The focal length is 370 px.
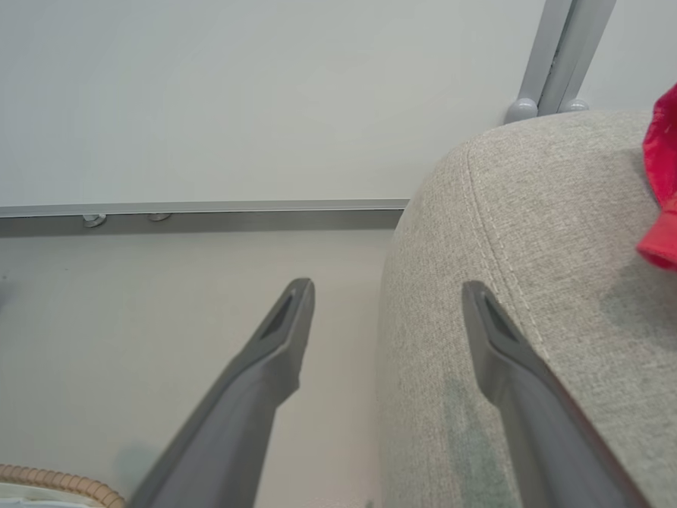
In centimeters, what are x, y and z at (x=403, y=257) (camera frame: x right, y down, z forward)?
(3.9, 0.2, 22.0)

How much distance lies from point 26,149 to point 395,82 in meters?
0.490

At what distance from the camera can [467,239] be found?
6.65 inches

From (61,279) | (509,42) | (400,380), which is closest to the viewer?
(400,380)

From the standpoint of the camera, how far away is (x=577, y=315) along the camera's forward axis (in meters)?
0.117

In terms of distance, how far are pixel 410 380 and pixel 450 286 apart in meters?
0.048

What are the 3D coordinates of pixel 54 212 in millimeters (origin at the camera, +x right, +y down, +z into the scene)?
(-430, -62, 593)

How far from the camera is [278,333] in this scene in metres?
0.088

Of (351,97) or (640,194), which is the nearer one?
(640,194)

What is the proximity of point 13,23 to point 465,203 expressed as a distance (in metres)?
0.513

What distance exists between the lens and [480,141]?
216 millimetres

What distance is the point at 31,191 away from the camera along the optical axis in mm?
564

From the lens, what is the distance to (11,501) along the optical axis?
0.930ft

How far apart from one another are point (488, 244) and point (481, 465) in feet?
0.286

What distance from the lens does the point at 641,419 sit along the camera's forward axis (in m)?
0.092

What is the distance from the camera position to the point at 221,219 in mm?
668

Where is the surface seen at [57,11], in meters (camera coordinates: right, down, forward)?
(-0.291, -0.251, 0.398)

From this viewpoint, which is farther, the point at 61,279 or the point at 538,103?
the point at 61,279

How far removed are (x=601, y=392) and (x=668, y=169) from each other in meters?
0.101

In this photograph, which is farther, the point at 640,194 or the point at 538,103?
the point at 538,103

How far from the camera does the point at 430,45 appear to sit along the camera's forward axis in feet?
1.355

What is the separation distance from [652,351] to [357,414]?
1.201ft

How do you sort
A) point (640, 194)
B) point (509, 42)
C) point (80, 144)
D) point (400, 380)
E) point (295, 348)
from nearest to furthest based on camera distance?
point (295, 348)
point (640, 194)
point (400, 380)
point (509, 42)
point (80, 144)
